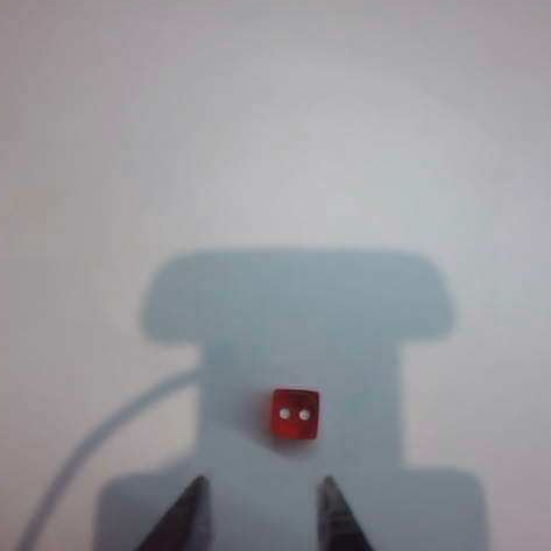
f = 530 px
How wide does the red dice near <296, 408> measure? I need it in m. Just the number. 0.012
